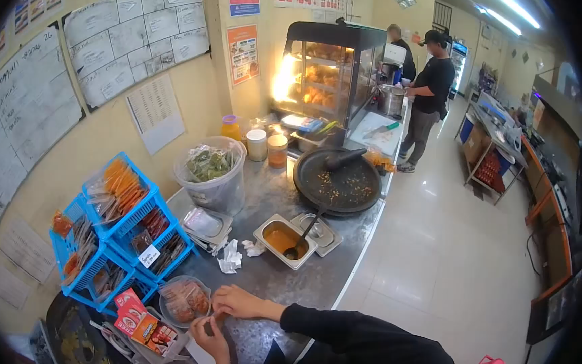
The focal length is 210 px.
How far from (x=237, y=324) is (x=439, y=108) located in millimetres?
2308

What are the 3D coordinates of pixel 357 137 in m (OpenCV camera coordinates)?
(0.386, -0.260, 1.145)

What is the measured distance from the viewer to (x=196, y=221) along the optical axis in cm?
62.5

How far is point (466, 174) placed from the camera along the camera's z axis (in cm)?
202.5

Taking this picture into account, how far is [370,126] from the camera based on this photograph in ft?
4.002

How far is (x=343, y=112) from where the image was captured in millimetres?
973

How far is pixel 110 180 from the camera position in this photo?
15.91 inches

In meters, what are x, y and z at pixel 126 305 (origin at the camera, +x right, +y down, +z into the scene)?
(-0.459, 0.348, 0.367)

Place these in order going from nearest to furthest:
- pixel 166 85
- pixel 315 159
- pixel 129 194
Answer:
pixel 129 194 < pixel 166 85 < pixel 315 159

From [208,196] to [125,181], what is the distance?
0.278 metres

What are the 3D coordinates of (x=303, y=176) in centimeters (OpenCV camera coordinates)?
(5.2, -2.3, 84.8)

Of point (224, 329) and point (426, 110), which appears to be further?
point (426, 110)

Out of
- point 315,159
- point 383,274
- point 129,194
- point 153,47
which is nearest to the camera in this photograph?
point 129,194

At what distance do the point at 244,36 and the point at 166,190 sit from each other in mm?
819

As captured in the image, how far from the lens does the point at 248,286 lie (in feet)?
1.926

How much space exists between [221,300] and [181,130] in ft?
2.394

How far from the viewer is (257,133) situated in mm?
929

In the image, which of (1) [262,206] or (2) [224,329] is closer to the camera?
(2) [224,329]

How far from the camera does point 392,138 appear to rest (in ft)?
3.793

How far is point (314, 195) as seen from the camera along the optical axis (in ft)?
2.604

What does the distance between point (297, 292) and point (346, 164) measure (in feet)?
1.914

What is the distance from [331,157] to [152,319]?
2.985 ft
